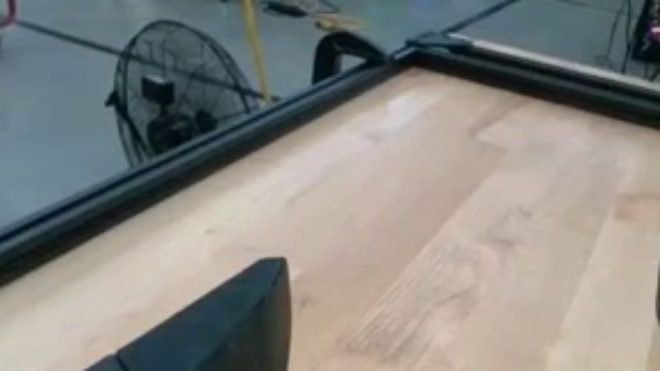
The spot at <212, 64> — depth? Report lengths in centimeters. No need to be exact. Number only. 176
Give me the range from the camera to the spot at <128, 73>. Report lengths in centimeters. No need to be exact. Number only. 191
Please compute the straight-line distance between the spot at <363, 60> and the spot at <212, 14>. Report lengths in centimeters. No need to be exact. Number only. 308
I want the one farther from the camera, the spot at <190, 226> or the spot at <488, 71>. spot at <488, 71>
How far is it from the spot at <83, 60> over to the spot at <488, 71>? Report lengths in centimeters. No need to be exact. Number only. 254
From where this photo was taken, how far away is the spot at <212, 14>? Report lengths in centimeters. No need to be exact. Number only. 370
